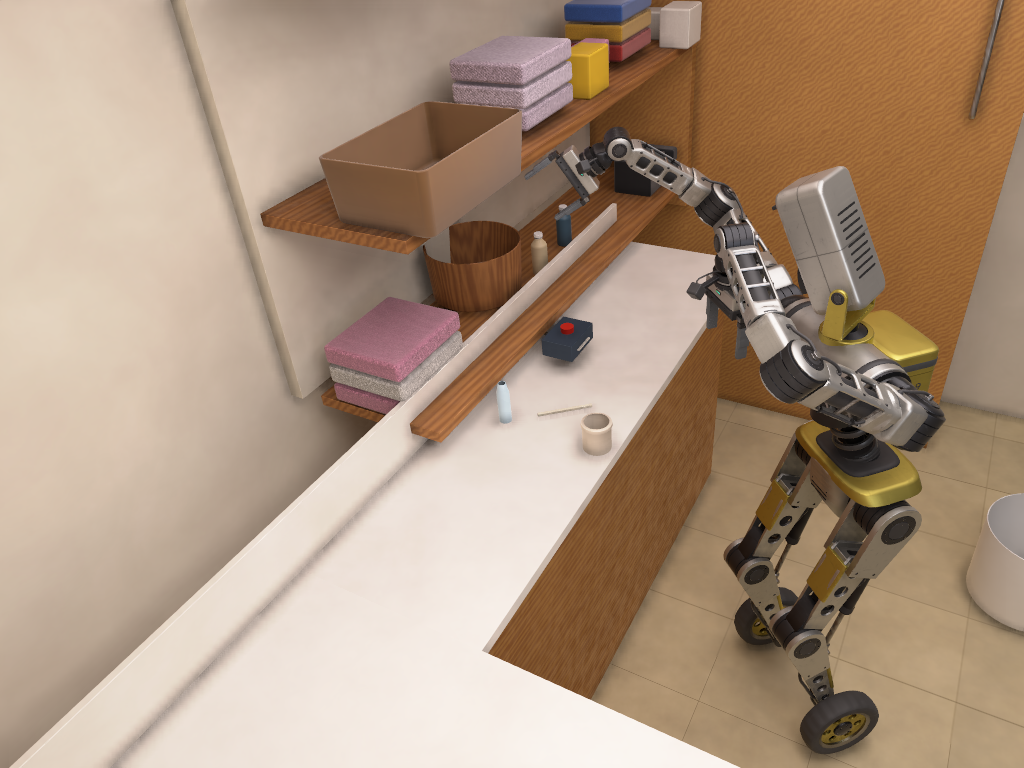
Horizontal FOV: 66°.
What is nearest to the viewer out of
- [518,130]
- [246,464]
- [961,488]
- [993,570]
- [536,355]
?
[518,130]

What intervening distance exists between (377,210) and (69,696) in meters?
1.171

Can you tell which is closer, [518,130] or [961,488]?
[518,130]

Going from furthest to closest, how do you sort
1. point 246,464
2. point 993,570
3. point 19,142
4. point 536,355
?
point 993,570
point 536,355
point 246,464
point 19,142

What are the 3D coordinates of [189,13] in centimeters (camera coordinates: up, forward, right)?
(67.9, 144.9, -59.1)

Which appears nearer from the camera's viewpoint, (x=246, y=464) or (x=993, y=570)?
(x=246, y=464)

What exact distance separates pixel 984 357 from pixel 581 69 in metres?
2.080

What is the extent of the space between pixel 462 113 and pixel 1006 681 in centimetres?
217.1

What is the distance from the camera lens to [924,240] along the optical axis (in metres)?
2.659

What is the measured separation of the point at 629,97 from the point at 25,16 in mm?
2058

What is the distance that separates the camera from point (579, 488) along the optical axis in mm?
1752

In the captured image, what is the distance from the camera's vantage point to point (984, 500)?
2836 mm

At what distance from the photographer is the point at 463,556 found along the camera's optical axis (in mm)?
1618

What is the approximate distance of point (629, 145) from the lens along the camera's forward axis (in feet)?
5.823

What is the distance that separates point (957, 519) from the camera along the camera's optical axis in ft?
9.103

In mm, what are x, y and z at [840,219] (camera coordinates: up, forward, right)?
(299, 1440, 598)

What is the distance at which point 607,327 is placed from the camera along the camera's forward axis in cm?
228.3

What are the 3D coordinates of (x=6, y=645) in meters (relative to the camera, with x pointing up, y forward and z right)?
(-0.486, 1.469, -0.939)

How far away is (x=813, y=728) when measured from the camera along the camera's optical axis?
2048 millimetres

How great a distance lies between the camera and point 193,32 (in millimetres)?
1468

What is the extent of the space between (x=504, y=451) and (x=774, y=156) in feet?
5.244

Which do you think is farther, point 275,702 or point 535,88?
point 535,88

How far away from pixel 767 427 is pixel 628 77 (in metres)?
1.600
